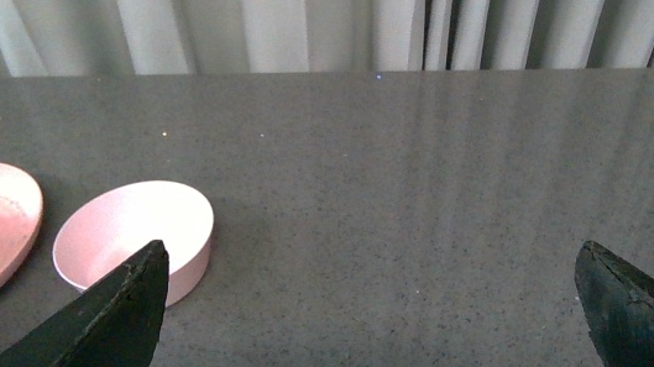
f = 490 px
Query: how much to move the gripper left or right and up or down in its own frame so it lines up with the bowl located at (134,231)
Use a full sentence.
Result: It's 186mm to the left and 218mm down in the gripper's frame.
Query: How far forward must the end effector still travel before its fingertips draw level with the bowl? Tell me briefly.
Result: About 264mm, forward only.
